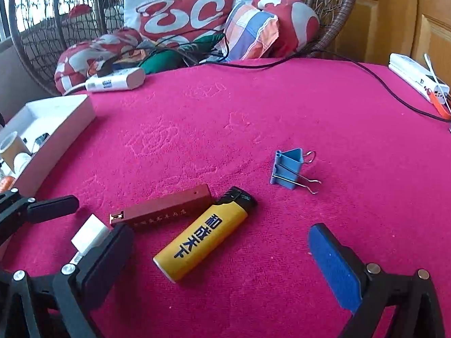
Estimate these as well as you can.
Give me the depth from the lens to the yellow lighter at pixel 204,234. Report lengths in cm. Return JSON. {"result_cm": 12.7}
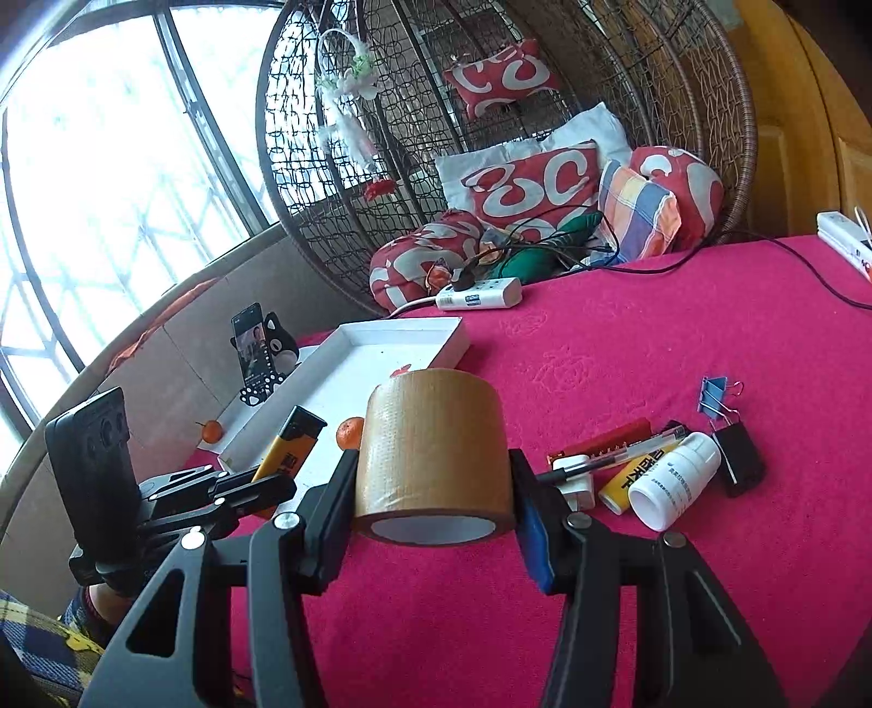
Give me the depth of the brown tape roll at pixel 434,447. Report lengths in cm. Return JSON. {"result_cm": 9.1}
